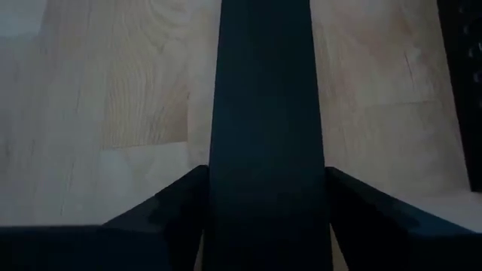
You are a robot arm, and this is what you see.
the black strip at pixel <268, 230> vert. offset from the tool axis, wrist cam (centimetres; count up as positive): -0.6
